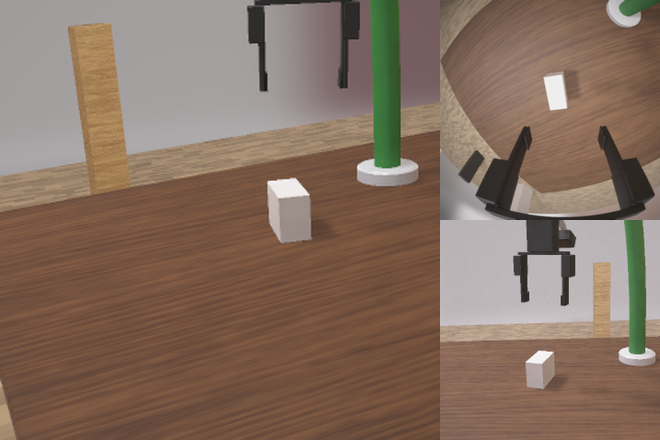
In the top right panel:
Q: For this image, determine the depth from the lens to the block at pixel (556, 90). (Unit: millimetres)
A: Its depth is about 238mm.
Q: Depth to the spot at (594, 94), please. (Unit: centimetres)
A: The depth is 28.6cm.
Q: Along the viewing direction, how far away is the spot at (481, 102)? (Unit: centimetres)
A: The depth is 35.0cm.
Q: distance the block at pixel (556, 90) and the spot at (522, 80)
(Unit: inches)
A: About 4.4in apart.
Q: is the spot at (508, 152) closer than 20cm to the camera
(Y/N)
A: N.
